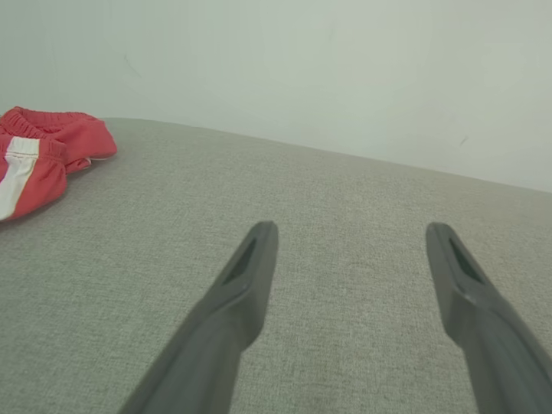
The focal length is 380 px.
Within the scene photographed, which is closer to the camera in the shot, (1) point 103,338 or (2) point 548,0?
(1) point 103,338

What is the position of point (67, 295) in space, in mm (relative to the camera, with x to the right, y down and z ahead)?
(-122, 53, 245)

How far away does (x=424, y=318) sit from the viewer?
23.7 centimetres

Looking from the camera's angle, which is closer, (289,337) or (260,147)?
(289,337)

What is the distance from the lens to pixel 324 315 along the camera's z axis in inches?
9.31

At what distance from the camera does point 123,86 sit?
26.25 inches

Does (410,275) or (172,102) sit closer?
(410,275)

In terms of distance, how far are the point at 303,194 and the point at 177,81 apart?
0.402m

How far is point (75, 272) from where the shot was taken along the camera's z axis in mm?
260

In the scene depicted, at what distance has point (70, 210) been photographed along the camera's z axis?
316 mm

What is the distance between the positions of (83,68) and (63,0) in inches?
4.05

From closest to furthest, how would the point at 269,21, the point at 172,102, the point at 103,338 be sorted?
the point at 103,338
the point at 269,21
the point at 172,102

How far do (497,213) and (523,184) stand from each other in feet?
1.218

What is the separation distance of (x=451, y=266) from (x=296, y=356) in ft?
0.503

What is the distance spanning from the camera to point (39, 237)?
0.287 m

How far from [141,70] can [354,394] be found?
2.016ft

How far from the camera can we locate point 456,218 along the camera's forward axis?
342 mm

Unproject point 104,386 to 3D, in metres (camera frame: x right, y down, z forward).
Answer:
(-0.084, 0.089, 0.202)

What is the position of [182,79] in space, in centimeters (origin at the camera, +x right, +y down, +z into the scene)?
(-15.2, -21.2, 64.6)

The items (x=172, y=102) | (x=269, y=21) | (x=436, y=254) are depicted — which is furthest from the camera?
(x=172, y=102)

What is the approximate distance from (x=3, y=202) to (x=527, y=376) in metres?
0.332

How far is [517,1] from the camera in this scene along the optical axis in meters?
0.502

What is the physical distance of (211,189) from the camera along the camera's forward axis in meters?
0.350
